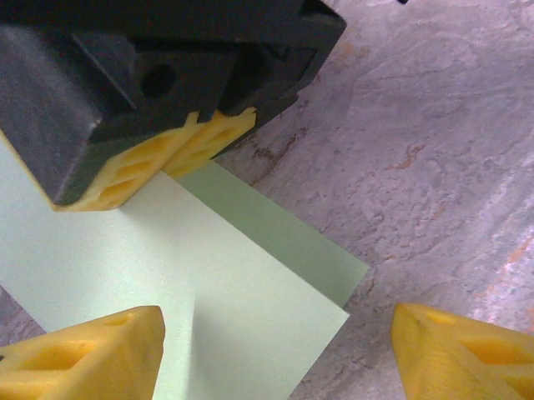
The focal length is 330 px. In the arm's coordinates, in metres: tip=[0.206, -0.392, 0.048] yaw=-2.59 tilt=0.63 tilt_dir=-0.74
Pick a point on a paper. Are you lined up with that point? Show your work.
Paper: at (209, 283)
Spot straight below the gripper: (276, 322)
Error right in the image ≈ -0.021 m
Error up in the image ≈ 0.010 m
Image right, in the arm's axes = (cos(yaw), sin(yaw)) = (cos(-2.59), sin(-2.59)) = (-0.852, -0.524)
Image up, in the arm's axes = (-sin(yaw), cos(yaw)) = (0.524, -0.852)
Move = error right × image right + error up × image up = -0.021 × (-0.852, -0.524) + 0.010 × (0.524, -0.852) = (0.023, 0.002) m
New position = tip + move = (0.206, -0.392) + (0.023, 0.002) = (0.229, -0.390) m
Length of the move = √(0.023² + 0.002²) = 0.023 m
Lined up (within 0.02 m)? 0.023 ≥ 0.02, so no
